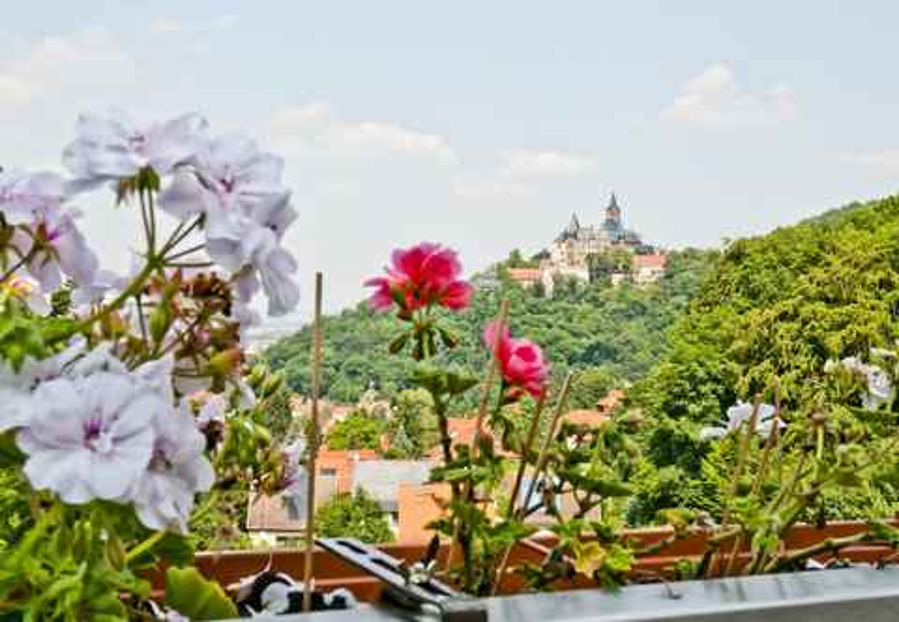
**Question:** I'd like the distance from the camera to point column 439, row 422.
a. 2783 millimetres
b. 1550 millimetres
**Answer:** b

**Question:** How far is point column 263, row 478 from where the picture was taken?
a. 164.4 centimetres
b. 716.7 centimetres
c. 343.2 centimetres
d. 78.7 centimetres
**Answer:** a

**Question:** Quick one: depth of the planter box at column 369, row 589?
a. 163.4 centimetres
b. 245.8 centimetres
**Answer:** a

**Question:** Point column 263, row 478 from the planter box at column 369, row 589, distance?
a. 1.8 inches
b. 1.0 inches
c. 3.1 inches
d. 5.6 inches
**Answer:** d

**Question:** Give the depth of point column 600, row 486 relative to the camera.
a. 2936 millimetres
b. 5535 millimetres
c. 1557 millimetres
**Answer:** c

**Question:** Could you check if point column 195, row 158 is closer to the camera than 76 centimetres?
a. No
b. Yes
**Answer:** a

